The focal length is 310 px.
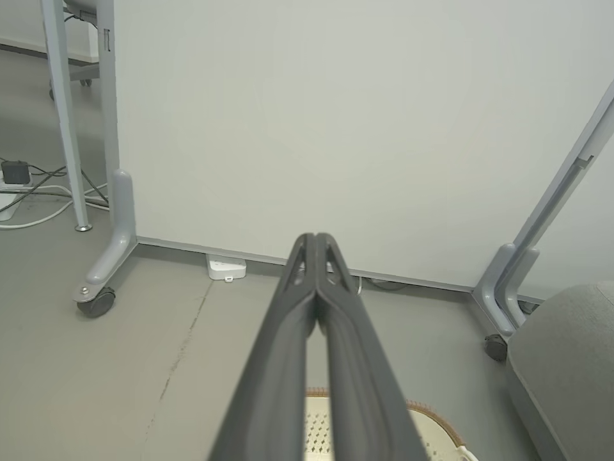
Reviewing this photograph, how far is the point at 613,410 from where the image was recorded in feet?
1.338

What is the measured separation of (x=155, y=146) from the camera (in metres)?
0.664

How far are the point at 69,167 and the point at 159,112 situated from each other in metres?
0.367

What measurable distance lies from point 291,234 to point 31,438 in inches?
22.60

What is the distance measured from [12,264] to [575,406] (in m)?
1.160

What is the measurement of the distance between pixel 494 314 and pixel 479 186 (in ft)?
1.188

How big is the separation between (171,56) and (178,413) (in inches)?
24.95

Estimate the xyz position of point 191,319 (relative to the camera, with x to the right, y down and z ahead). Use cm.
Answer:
(-25.3, 19.5, 70.5)

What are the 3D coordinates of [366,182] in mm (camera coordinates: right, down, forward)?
(137, -111, 705)

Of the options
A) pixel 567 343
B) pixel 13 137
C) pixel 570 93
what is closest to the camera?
pixel 567 343

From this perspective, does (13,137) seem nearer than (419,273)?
No

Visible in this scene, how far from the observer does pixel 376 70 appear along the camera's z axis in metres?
0.580

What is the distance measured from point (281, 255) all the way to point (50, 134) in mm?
1240

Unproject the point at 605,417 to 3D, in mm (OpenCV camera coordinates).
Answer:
(434, 274, 415)

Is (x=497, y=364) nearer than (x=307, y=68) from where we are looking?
No

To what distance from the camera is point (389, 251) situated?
2.657 ft

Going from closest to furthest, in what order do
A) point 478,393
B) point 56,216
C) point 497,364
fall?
point 478,393
point 497,364
point 56,216

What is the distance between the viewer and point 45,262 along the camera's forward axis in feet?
2.476

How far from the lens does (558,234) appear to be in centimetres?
78.4

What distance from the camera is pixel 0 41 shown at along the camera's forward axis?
243.1cm

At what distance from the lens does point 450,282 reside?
0.872 meters

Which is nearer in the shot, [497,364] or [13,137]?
[497,364]

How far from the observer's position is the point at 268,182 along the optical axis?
705mm
